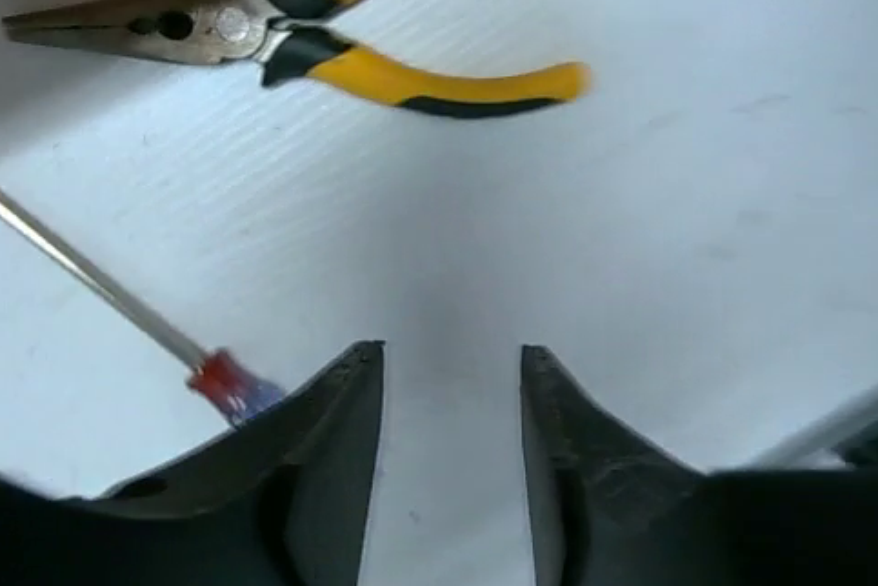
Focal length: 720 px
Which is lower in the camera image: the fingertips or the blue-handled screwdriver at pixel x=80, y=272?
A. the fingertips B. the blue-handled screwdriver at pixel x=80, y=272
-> A. the fingertips
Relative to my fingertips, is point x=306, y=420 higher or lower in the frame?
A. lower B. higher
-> A. lower
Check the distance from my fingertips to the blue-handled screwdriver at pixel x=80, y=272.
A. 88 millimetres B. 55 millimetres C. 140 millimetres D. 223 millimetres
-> C. 140 millimetres
